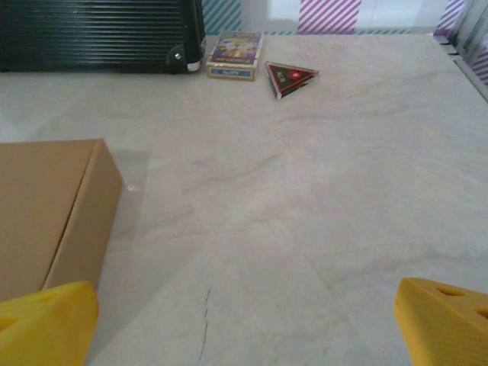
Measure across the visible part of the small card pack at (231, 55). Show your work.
Physical size ≈ 6.0 cm
Edges: (209, 54), (258, 57)
Size in pixels = √((258 − 209)² + (57 − 54)²) = 49 px
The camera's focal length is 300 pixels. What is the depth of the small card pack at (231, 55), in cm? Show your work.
Depth = focal length × physical size ÷ size in pixels = 300 × 6.0 ÷ 49 = 36.7 cm
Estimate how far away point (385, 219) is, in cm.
23.9
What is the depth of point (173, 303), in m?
0.201
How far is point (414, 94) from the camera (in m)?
0.342
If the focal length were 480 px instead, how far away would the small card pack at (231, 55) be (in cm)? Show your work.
Depth = focal length × physical size ÷ size in pixels = 480 × 6.0 ÷ 49 = 58.8 cm
